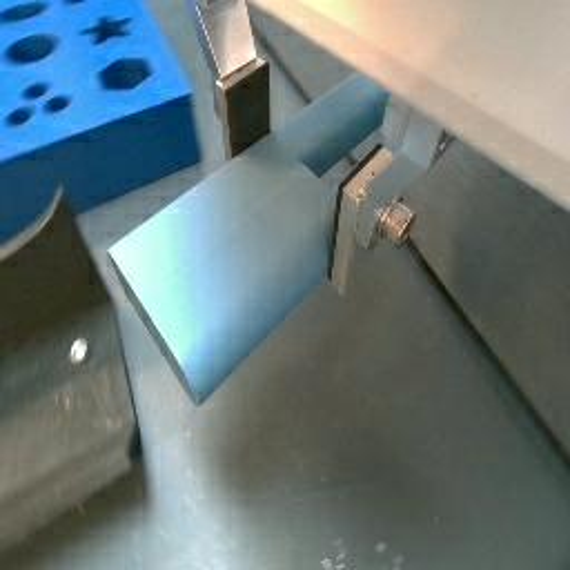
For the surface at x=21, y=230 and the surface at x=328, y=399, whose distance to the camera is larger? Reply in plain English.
The surface at x=21, y=230 is further away.

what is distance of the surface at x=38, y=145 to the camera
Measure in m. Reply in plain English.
Approximately 0.238 meters.

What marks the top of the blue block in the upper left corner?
It has holes of different shapes, including round ones, a star and a hexagon.

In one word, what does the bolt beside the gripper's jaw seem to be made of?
Metal

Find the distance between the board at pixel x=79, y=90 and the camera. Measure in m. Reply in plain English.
The camera is 0.272 meters from the board at pixel x=79, y=90.

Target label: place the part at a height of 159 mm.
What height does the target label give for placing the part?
159 mm

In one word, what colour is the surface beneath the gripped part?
Grey

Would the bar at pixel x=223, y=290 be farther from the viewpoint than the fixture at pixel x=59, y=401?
nope

